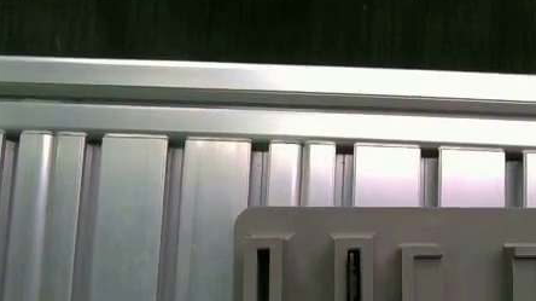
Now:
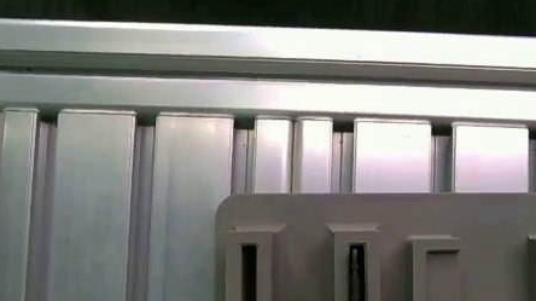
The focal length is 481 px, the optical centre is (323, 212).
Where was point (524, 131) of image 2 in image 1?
[501, 154]
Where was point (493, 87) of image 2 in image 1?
[474, 116]
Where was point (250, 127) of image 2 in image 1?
[265, 150]
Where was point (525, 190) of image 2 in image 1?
[502, 205]
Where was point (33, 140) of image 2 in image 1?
[81, 160]
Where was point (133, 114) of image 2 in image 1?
[165, 138]
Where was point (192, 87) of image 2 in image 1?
[216, 116]
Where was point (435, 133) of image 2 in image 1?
[424, 156]
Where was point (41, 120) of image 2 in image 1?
[88, 142]
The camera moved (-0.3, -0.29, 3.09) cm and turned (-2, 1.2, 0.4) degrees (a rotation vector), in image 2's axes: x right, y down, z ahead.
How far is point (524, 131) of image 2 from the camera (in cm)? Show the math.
Same point in image 1: (501, 154)
Lens distortion: small
Without the rotation = (501, 154) rotated by (2, -1.2, -0.4) degrees = (490, 136)
Shift in x = 490 - 524 = -34 px
Pixels from centre = 490 - 323 = 167 px
Depth = (focal length × move right - pixels from centre × move ahead) / shift = (481 × (-0.3) - 167 × 3.09) / (-34) = (-144.3 - 516.03) / (-34) = -660.33 / (-34) = 19.4 cm
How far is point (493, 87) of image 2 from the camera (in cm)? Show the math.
Same point in image 1: (474, 116)
Lens distortion: small
Without the rotation = (474, 116) rotated by (2, -1.2, -0.4) degrees = (463, 98)
Shift in x = 463 - 493 = -30 px
Pixels from centre = 463 - 323 = 140 px
Depth = (focal length × move right - pixels from centre × move ahead) / shift = (481 × (-0.3) - 140 × 3.09) / (-30) = (-144.3 - 432.6) / (-30) = -576.9 / (-30) = 19.2 cm
